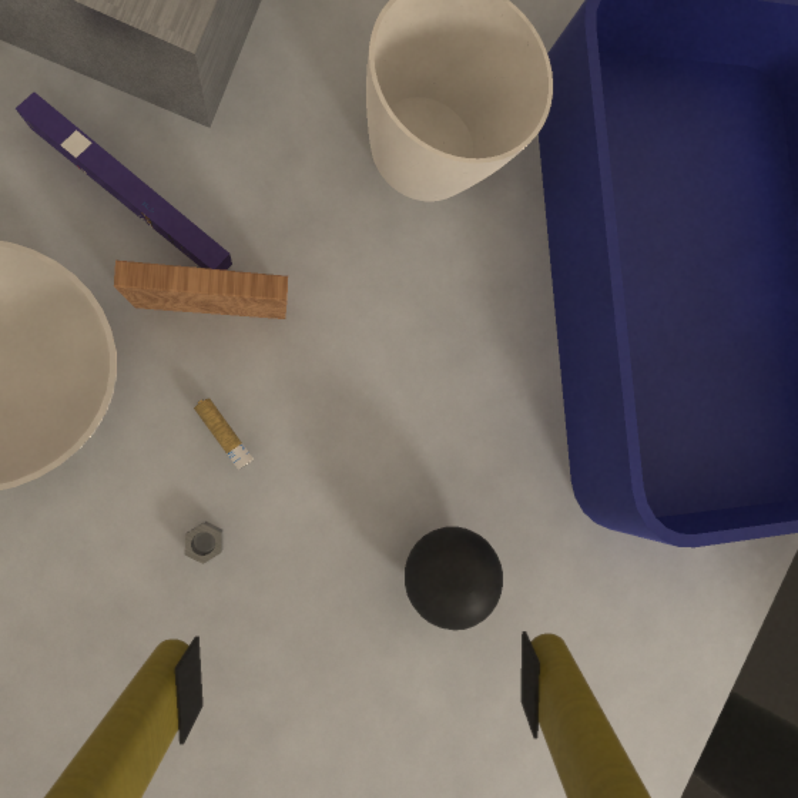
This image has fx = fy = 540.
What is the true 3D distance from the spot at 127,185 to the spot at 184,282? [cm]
7.4 centimetres
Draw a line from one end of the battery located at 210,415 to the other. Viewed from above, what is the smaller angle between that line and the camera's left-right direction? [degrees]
54 deg
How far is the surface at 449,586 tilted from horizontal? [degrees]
23 deg
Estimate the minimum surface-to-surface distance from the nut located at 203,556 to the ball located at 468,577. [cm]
10.3 centimetres
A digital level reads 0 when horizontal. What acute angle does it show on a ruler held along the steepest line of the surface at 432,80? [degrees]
76 deg
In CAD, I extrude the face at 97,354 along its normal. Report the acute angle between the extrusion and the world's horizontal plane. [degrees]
45 deg
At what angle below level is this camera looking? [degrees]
76 deg
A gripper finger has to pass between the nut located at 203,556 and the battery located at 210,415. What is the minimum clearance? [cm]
3.4 centimetres
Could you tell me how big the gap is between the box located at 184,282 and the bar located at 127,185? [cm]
0.7 centimetres
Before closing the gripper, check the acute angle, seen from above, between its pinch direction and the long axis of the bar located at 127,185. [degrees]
39 deg
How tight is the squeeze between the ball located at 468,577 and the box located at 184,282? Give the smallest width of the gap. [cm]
15.2 centimetres
